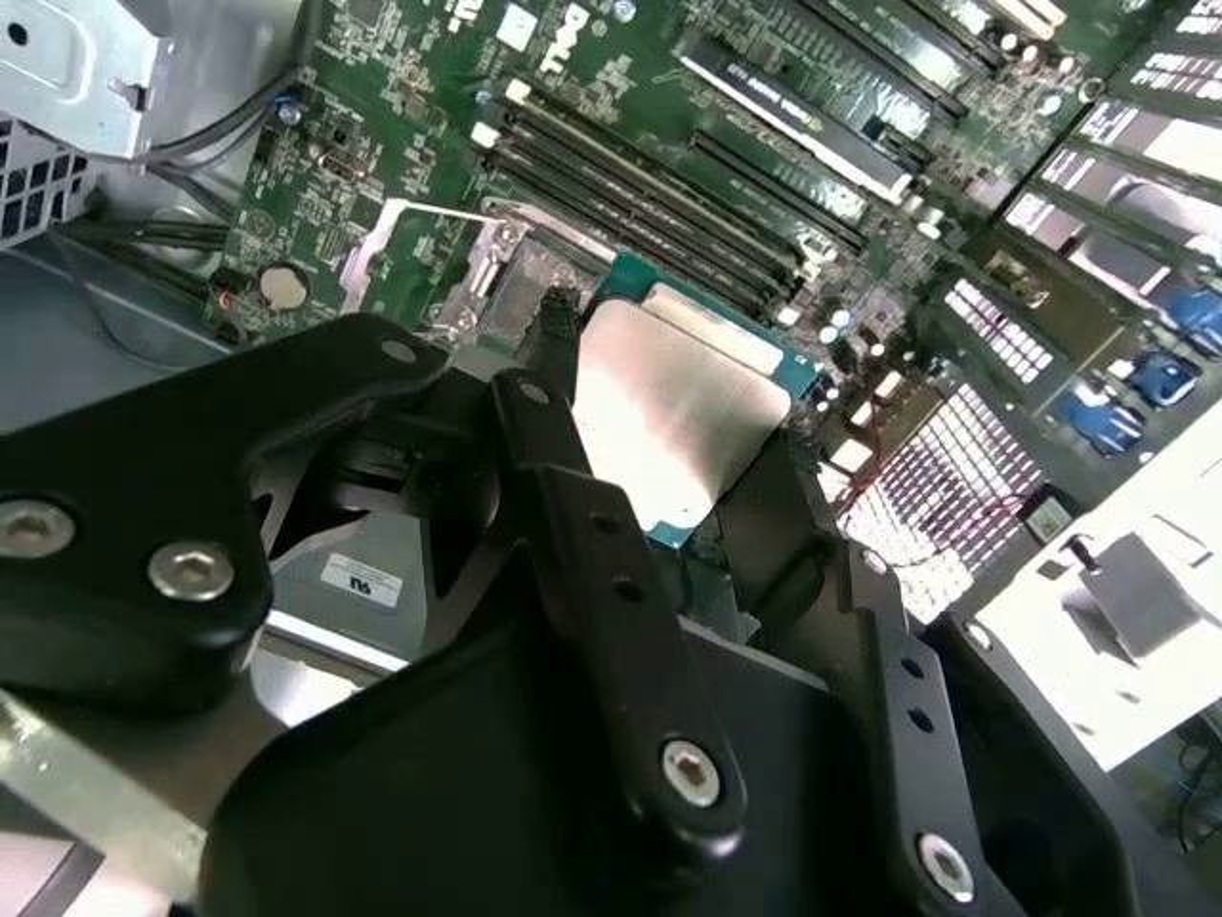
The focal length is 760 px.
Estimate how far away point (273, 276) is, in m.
0.337
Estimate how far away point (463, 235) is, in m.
0.333
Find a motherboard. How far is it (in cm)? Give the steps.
Position in the image: (464, 161)
Edge pixels: (247, 187), (1012, 187)
Span in pixels = 1012 - 247 = 765 px
Physical span ≈ 32.7 cm
Distance = focal length × physical span / span in pixels = 760 × 32.7 / 765 = 32.5 cm
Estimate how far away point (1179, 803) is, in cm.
206.0
